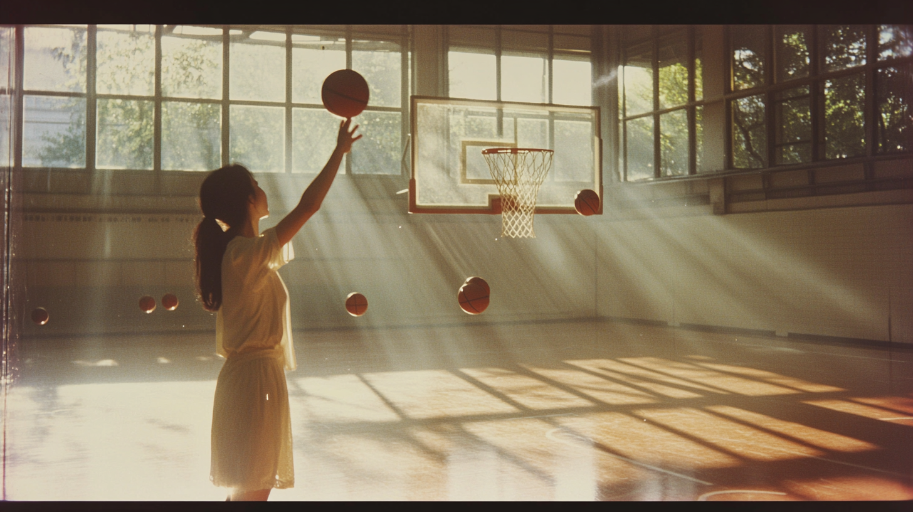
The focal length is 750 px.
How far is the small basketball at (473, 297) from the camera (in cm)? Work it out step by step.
Opposite edges: (457, 299), (489, 299)
Real size ≈ 24.8 cm
Size in the image = 489 - 457 = 32 px
Distance from the camera = focal length * real size / size in the image = 750 * 24.8 / 32 = 581.2 cm
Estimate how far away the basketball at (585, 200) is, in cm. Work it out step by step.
Opposite edges: (586, 188), (586, 216)
Real size ≈ 31.9 cm
Size in the image = 216 - 188 = 28 px
Distance from the camera = focal length * real size / size in the image = 750 * 31.9 / 28 = 854.5 cm
